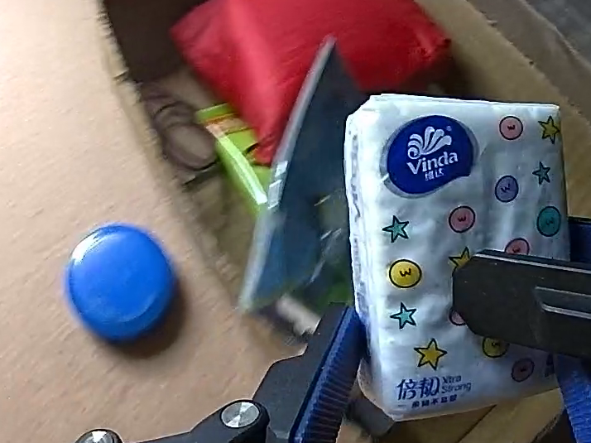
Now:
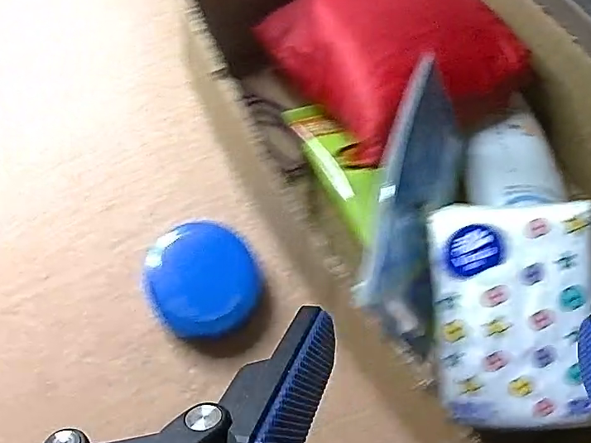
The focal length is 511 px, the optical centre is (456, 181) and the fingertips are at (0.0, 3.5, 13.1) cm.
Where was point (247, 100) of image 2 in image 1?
[156, 102]
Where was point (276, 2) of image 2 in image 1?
[194, 2]
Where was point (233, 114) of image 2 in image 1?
[136, 117]
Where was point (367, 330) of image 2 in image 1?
[259, 333]
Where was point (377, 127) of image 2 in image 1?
[275, 124]
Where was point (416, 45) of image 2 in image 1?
[323, 38]
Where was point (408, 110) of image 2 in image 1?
[301, 106]
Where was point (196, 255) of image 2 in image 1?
[114, 258]
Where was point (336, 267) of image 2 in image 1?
[224, 268]
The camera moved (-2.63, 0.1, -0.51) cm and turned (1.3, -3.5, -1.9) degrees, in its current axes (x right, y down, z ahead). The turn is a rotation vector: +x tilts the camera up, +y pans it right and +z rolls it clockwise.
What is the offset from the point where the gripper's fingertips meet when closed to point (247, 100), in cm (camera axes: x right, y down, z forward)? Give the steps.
Match in image 1: (156, 102)
Lens distortion: too large to triangulate
Depth ~ 24.0 cm
Right of the camera ~ -10.5 cm
Down from the camera ~ -4.1 cm
From the fingertips = (right, down, depth) - fingertips = (-10.5, -4.1, 24.0) - (0.0, 3.5, 13.1) = (-10.5, -7.6, 10.9) cm
Between the fingers? no
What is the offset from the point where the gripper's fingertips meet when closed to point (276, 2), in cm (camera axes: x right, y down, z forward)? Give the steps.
Match in image 1: (194, 2)
Lens distortion: too large to triangulate
Depth ~ 24.3 cm
Right of the camera ~ -9.4 cm
Down from the camera ~ -9.3 cm
From the fingertips = (right, down, depth) - fingertips = (-9.4, -9.3, 24.3) - (0.0, 3.5, 13.1) = (-9.4, -12.8, 11.2) cm
Between the fingers? no
